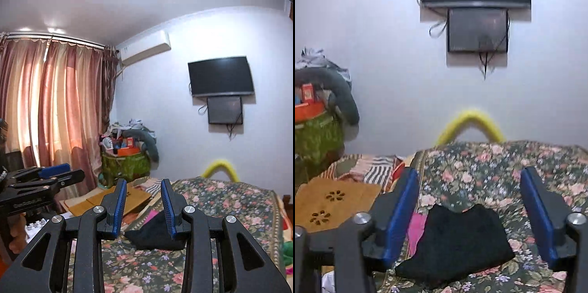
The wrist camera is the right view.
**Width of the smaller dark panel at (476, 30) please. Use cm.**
Around 38.7 cm

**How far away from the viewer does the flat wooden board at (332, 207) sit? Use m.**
Around 0.682 m

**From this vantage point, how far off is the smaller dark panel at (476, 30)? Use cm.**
Around 148.4 cm

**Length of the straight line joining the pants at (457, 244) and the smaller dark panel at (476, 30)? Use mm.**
Around 1297 mm

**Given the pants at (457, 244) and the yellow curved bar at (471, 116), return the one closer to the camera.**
The pants

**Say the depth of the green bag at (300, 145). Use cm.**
Around 124.9 cm

